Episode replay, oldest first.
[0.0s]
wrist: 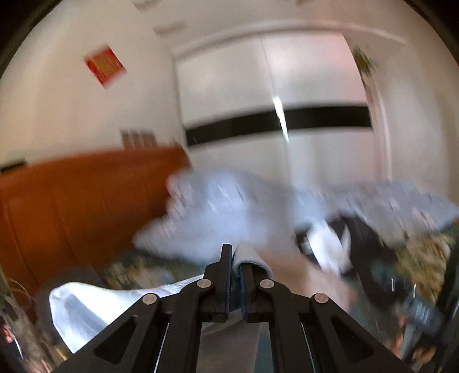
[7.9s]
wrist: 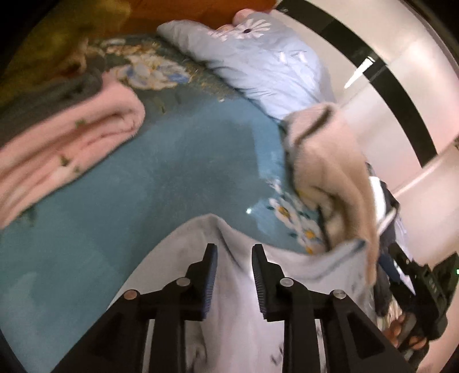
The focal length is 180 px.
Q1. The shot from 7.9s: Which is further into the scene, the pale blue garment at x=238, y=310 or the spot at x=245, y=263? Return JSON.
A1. {"value": "spot at x=245, y=263"}

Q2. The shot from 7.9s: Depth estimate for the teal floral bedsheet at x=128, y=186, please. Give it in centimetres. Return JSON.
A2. {"value_cm": 15.4}

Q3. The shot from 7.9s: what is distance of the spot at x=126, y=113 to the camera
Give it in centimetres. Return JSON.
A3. {"value_cm": 14.6}

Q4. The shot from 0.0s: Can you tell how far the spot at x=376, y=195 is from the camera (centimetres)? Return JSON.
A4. {"value_cm": 99.2}

